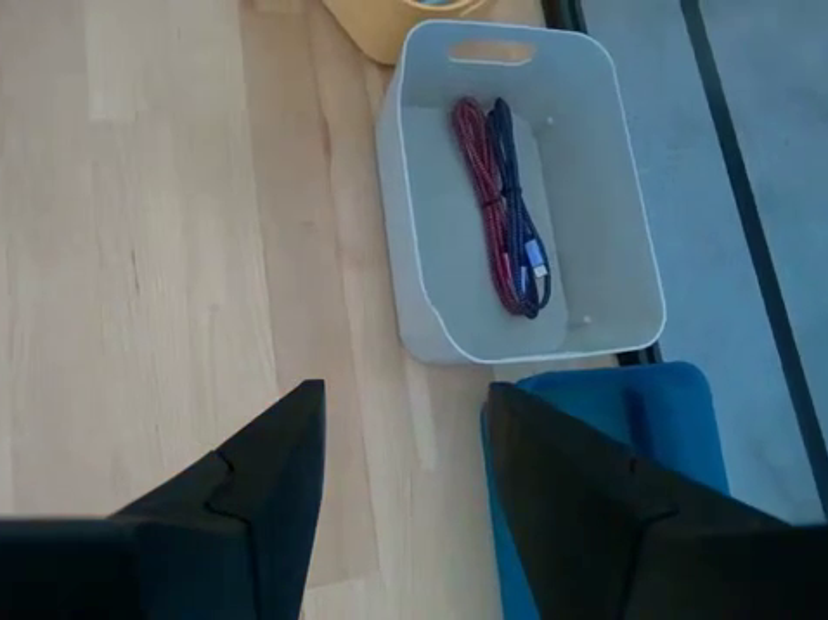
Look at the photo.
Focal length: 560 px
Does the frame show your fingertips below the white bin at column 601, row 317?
Yes.
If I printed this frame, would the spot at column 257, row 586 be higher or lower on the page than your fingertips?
The spot at column 257, row 586 is lower in the frame.
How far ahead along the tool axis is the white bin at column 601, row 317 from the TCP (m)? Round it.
Approximately 0.24m.
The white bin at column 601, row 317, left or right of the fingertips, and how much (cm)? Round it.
From here, 14cm to the right.
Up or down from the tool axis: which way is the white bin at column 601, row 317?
Move down.
